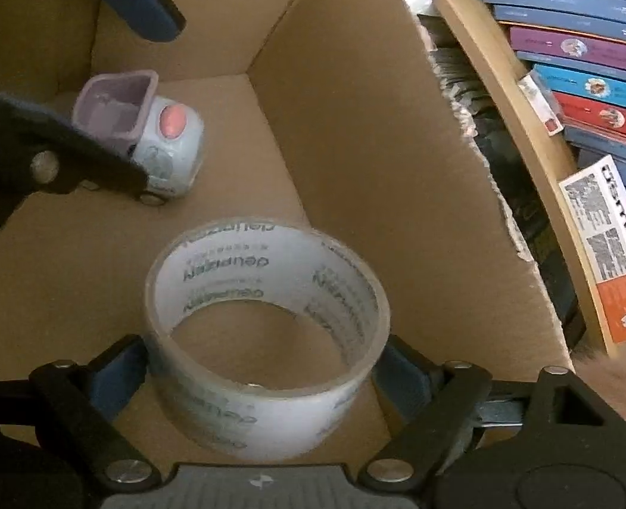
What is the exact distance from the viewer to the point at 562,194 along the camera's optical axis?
31.1 centimetres

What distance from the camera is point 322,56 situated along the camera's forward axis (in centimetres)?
17.9

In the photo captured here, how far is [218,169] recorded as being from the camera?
215 millimetres

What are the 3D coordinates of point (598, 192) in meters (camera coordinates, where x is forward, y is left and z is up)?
(0.288, -0.221, 0.044)

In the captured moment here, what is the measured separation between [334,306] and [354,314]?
0.041 feet

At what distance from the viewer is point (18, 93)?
0.163 metres

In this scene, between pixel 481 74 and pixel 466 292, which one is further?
pixel 481 74

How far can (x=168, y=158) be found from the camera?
0.544ft

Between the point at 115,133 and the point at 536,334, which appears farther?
the point at 115,133

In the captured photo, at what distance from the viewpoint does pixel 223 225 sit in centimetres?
14.2

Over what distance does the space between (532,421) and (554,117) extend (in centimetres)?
33.2

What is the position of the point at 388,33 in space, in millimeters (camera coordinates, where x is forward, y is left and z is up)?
(149, -30, 81)

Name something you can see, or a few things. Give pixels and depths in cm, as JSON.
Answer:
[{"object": "truck", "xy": [159, 137], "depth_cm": 16.1}, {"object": "box", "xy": [363, 108], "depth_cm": 16.9}]

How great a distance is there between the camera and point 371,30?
15.4cm

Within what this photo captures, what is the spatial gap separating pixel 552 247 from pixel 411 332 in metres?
0.356

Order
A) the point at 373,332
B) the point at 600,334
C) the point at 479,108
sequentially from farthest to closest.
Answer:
the point at 479,108 > the point at 600,334 > the point at 373,332

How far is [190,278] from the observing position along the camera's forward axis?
0.475 ft

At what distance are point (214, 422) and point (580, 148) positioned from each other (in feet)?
1.205
